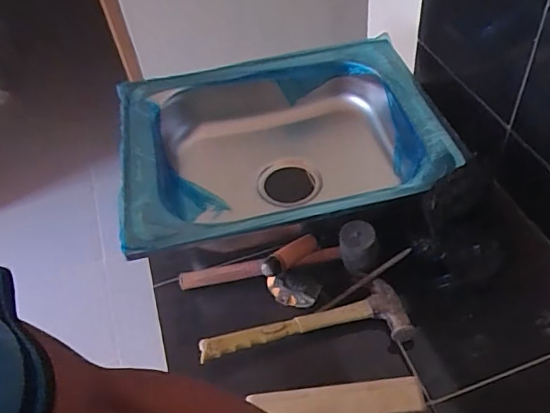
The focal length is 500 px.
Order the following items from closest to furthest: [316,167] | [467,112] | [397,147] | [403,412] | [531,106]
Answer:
[403,412] → [531,106] → [397,147] → [316,167] → [467,112]

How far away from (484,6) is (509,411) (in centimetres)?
76.4

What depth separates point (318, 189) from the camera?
88.7cm

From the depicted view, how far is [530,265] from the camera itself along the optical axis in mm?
660

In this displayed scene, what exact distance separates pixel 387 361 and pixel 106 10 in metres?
1.964

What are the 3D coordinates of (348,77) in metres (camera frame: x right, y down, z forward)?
(0.145, -0.252, 0.981)

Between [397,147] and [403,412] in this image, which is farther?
[397,147]

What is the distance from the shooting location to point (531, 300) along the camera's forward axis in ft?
2.190

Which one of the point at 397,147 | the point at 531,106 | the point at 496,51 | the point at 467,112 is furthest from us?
the point at 467,112

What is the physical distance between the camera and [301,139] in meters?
0.990

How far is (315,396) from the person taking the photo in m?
0.570

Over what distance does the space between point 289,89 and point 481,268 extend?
1.712 feet

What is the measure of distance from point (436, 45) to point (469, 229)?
61.4cm

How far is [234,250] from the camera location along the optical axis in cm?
76.3

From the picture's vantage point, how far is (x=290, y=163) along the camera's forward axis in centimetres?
95.6

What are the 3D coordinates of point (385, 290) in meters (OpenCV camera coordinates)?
(0.153, 0.116, 0.691)

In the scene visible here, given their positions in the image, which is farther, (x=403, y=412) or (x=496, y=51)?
(x=496, y=51)

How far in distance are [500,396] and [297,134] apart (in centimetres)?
58.9

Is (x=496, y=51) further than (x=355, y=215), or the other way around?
(x=496, y=51)

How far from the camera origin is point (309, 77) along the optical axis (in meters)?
0.985

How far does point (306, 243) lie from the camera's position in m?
0.726

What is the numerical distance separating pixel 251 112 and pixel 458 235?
0.524 m

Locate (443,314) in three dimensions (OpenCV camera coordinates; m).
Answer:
(0.231, 0.147, 0.678)
